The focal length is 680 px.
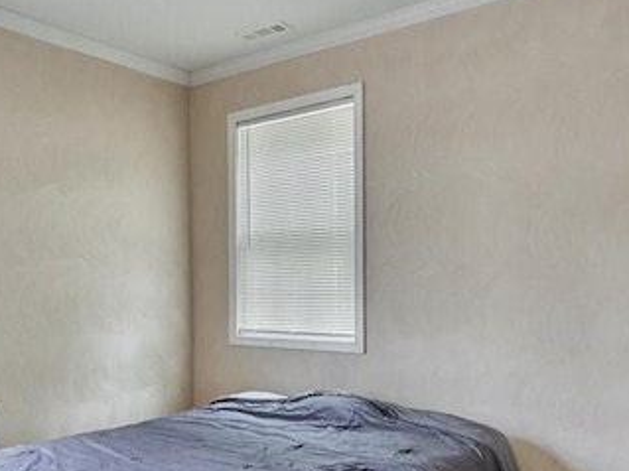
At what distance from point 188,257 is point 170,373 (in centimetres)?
79

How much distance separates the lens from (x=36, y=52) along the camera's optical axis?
11.9 feet

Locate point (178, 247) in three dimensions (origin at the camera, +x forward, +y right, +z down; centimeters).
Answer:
(446, -92, 8)

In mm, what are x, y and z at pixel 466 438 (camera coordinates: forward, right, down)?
(3039, 658, 899)

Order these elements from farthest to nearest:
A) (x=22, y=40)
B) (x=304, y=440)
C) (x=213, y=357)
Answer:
1. (x=213, y=357)
2. (x=22, y=40)
3. (x=304, y=440)

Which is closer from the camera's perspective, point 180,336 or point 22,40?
point 22,40

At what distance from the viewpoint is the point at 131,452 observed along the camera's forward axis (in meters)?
2.63

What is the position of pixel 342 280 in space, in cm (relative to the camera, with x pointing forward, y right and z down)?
(391, 15, 26)

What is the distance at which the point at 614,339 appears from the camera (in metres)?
3.11

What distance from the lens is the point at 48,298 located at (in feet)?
11.7

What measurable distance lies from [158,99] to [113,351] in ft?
5.45

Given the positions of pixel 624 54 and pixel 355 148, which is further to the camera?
pixel 355 148

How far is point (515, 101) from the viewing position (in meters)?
3.44

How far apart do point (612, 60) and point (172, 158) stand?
256 centimetres

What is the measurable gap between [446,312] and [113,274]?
6.33 ft

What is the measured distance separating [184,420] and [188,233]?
1.60 m

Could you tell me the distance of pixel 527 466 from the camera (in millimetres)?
3254

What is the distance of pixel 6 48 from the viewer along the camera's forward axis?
11.4 feet

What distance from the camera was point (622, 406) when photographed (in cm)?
307

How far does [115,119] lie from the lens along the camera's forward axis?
4.07 meters

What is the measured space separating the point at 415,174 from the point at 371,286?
64cm

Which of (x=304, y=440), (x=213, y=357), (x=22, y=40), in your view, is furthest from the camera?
(x=213, y=357)

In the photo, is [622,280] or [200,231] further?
[200,231]
